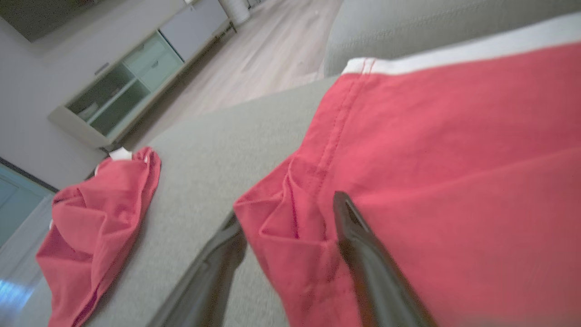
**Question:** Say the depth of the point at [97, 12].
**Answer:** Approx. 176.1 centimeters

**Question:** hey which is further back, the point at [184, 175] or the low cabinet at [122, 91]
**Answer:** The low cabinet at [122, 91]

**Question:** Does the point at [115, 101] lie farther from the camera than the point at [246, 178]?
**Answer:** Yes

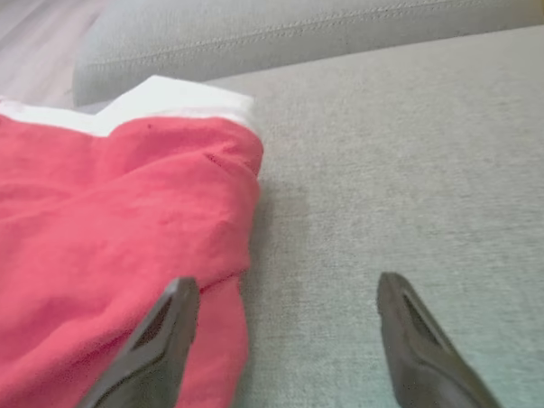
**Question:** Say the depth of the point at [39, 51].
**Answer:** Approx. 173.2 centimeters

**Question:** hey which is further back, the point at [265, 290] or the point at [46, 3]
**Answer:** The point at [46, 3]

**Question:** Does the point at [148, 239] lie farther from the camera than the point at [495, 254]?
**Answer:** No

